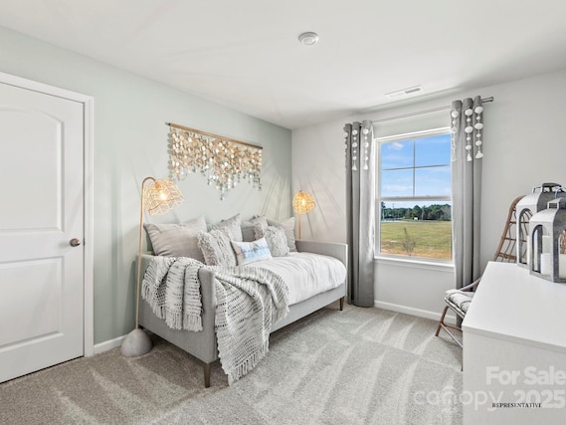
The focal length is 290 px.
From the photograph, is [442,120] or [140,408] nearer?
[140,408]

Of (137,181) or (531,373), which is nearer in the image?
(531,373)

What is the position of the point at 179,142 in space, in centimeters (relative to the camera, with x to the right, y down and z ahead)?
(-107, -72, 295)

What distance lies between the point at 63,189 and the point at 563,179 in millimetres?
4144

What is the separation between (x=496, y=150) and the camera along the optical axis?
9.60 feet

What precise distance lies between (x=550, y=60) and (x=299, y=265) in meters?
2.70

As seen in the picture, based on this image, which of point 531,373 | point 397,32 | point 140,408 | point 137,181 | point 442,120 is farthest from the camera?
point 442,120

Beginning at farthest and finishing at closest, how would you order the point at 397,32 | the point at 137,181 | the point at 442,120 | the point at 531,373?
the point at 442,120
the point at 137,181
the point at 397,32
the point at 531,373

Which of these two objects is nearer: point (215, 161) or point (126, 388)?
point (126, 388)

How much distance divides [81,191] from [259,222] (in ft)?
6.04

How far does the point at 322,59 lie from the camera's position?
240cm

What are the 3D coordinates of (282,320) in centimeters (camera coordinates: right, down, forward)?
(-1, 92, 248)

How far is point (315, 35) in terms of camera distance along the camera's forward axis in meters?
2.05

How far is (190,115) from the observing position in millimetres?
3060

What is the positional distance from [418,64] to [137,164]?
8.55 ft

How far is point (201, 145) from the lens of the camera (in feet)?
10.3

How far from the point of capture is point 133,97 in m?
2.59

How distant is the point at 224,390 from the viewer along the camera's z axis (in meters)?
1.90

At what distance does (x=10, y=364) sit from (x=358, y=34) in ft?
10.9

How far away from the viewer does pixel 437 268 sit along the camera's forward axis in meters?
3.25

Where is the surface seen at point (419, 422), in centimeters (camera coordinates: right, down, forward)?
(75, 117, 166)

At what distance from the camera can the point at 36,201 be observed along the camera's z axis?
2.03 m

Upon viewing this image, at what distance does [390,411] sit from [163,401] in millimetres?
1368
